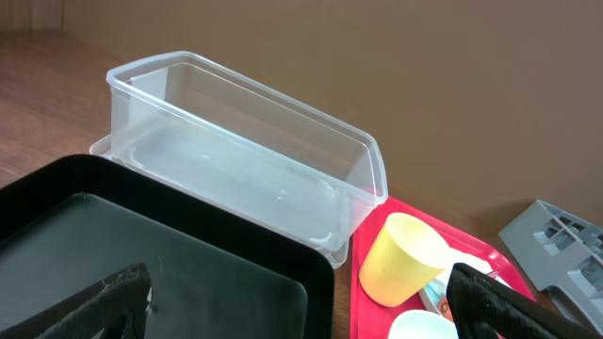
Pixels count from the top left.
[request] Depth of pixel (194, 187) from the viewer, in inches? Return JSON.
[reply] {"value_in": 13.5}
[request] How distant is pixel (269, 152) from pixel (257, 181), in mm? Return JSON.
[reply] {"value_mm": 41}
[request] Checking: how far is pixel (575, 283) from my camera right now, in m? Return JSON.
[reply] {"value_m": 0.468}
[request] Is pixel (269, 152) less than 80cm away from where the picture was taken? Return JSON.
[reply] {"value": true}
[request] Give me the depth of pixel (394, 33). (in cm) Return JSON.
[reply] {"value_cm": 51.2}
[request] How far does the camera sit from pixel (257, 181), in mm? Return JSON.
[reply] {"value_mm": 329}
